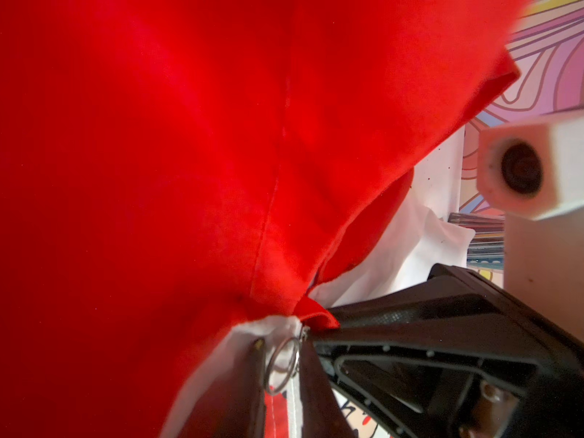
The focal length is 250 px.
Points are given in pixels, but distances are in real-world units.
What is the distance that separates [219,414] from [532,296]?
140 mm

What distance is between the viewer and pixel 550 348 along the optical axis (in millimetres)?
96

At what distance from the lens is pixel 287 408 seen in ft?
0.364

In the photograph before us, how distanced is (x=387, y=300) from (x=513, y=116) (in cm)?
56.3

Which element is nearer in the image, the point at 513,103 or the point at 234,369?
the point at 234,369

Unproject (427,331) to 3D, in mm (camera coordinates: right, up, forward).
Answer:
(56, -44, 106)

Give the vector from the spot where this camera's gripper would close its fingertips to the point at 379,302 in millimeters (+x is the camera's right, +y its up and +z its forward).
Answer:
(46, 12, 23)

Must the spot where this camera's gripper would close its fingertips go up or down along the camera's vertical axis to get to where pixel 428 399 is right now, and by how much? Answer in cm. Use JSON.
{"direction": "down", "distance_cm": 3.1}

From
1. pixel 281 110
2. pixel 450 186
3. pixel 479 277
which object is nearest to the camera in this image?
pixel 281 110

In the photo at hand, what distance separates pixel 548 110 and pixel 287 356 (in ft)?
2.049

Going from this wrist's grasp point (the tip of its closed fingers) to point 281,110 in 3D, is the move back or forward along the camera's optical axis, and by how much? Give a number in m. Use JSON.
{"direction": "back", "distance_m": 0.037}

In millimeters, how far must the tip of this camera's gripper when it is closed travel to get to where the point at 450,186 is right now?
428

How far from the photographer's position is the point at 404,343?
0.343 feet

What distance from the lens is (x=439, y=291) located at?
0.122 m

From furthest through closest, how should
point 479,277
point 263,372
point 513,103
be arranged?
point 513,103 > point 479,277 > point 263,372

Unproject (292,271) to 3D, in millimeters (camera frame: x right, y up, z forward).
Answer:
(0, -19, 94)

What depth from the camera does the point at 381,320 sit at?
114mm

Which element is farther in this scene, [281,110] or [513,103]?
[513,103]

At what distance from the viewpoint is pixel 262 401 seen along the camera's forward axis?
2.95 inches

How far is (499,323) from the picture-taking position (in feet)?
0.341

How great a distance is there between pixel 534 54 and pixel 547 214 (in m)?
0.561

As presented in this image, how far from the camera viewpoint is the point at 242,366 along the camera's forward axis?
7.9cm

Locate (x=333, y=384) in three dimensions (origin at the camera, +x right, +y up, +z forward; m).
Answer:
(0.020, -0.074, 0.120)

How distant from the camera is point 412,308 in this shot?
115 mm

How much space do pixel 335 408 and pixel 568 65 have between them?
65.5 cm

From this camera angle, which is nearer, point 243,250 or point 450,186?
point 243,250
